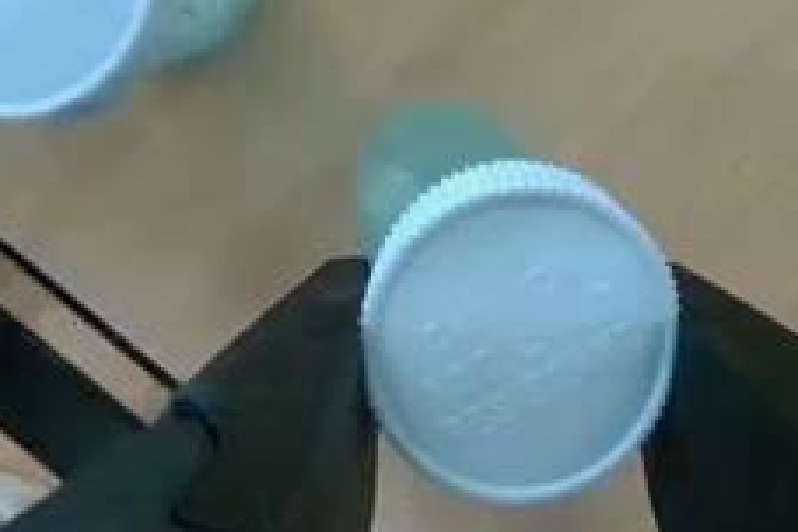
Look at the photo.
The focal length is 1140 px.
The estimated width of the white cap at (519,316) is 25 millimetres.
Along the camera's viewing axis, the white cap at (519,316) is 90 millimetres out.
